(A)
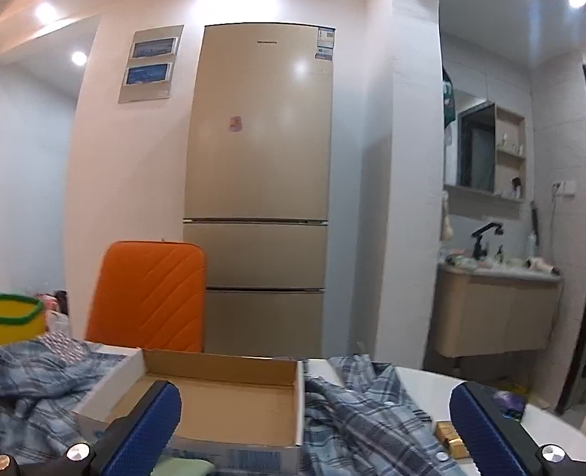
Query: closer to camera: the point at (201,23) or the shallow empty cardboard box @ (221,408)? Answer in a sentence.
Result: That would be the shallow empty cardboard box @ (221,408).
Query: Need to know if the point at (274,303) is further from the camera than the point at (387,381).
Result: yes
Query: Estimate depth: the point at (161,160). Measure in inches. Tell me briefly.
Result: Roughly 62.8 in from the viewpoint.
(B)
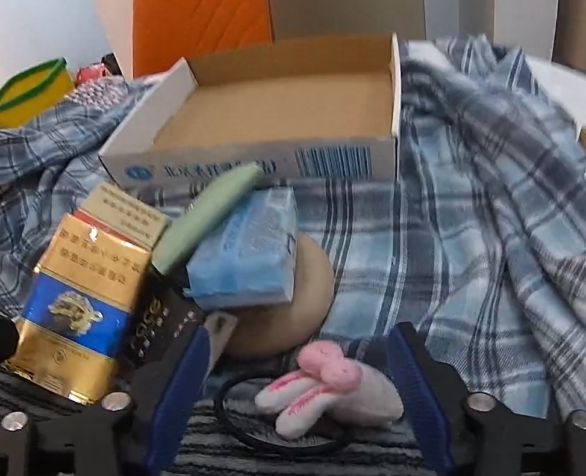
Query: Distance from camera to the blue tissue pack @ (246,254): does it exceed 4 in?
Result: yes
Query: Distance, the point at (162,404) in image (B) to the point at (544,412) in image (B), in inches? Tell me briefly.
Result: Roughly 5.8 in.
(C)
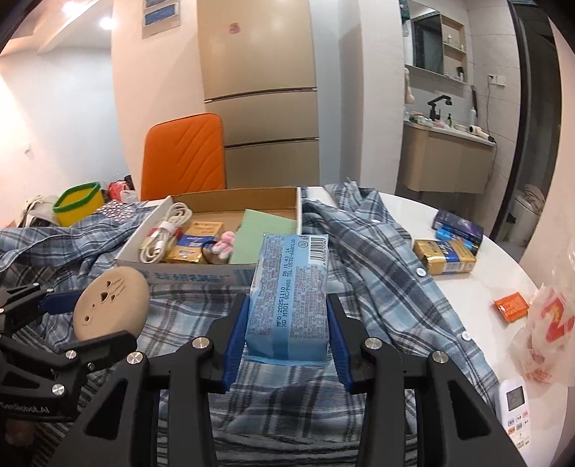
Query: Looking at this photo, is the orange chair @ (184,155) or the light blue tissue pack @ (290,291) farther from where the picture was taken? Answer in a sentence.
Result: The orange chair is farther.
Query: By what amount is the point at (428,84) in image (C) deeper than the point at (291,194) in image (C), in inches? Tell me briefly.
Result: Around 32.2 in, I think.
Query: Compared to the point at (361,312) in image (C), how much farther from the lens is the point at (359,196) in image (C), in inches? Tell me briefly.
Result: Close to 7.5 in.
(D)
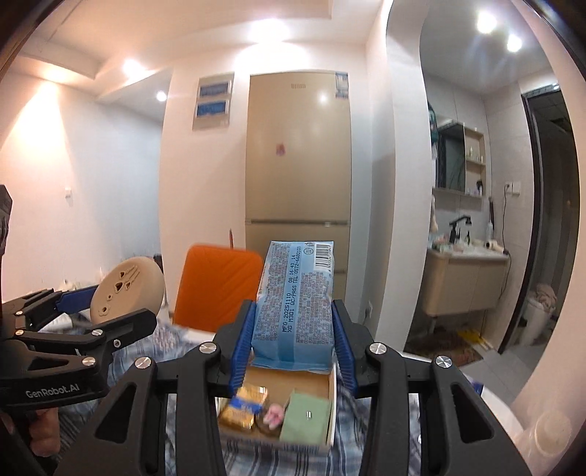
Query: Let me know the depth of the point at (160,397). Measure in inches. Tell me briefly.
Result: 2.3 in from the camera.
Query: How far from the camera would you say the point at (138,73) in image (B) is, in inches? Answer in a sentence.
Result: It's 29.1 in away.
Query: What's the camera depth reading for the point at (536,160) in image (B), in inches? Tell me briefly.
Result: About 7.5 in from the camera.
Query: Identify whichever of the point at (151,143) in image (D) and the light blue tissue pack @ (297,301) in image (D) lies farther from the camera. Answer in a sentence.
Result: The point at (151,143) in image (D) is farther.
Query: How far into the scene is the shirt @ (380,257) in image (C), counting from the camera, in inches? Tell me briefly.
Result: 9.1 in.
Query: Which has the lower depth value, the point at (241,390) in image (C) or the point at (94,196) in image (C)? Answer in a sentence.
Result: The point at (241,390) in image (C) sits closer.
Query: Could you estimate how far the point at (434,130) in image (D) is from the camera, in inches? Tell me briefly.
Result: 40.0 in.
